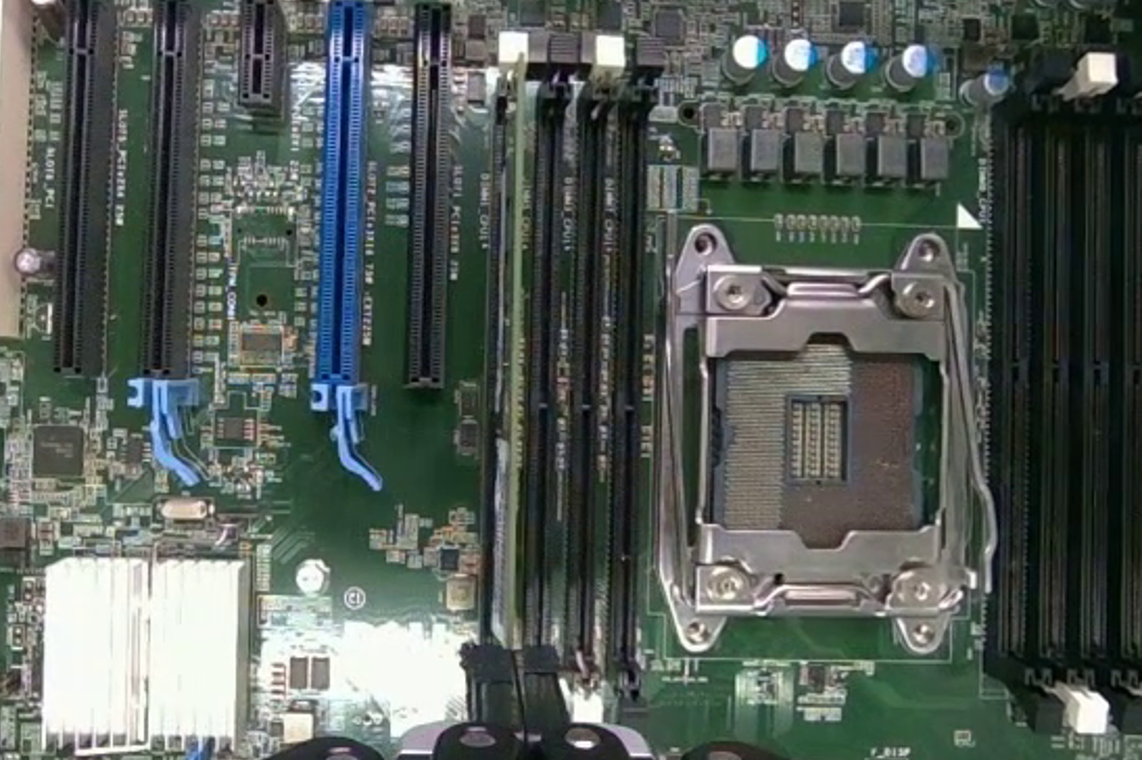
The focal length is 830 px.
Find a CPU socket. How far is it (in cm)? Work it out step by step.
Pixel: (823, 491)
Endpoints: (824, 614), (829, 270)
Size in pixels = √((829 - 824)² + (614 - 270)²) = 344 px
Actual size ≈ 8.3 cm
Depth = focal length · actual size / size in pixels = 830 · 8.3 / 344 = 20.0 cm
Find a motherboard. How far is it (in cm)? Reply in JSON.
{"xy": [602, 262], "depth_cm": 20.1}
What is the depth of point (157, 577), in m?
0.19
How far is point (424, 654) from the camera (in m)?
0.20
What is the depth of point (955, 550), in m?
0.20
